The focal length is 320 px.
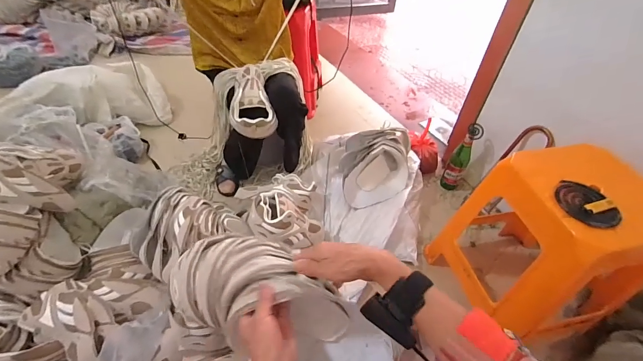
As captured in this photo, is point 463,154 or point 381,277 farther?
point 463,154

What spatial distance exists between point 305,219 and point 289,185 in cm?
14.6

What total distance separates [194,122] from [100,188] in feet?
2.191

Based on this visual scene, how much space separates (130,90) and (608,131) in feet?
6.230

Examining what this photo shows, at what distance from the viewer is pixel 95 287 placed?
768 millimetres

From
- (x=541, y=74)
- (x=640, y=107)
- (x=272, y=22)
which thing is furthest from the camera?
(x=272, y=22)

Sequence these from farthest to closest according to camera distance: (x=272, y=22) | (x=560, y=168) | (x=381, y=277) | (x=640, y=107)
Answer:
(x=272, y=22)
(x=640, y=107)
(x=560, y=168)
(x=381, y=277)

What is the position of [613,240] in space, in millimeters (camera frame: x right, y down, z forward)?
(560, 115, 613)

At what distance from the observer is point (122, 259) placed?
85.4 cm

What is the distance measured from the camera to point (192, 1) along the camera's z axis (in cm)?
109.3

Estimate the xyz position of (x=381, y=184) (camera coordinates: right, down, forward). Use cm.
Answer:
(22.4, 1.4, 120.3)

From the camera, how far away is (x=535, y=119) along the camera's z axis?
1.097 metres

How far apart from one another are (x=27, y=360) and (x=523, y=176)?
114.1 cm

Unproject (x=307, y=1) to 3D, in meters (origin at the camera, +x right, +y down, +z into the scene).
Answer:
(-0.063, -0.815, 1.459)

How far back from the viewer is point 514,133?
116.7 cm

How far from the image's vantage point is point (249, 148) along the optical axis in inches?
44.92

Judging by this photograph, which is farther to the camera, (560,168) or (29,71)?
(29,71)

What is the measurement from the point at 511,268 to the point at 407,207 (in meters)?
0.455

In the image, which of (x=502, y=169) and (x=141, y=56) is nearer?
(x=502, y=169)

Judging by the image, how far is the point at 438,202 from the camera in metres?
1.344

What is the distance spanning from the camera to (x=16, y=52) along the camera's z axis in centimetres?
175.1

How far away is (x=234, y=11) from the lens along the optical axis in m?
1.093

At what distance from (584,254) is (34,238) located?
48.95 inches
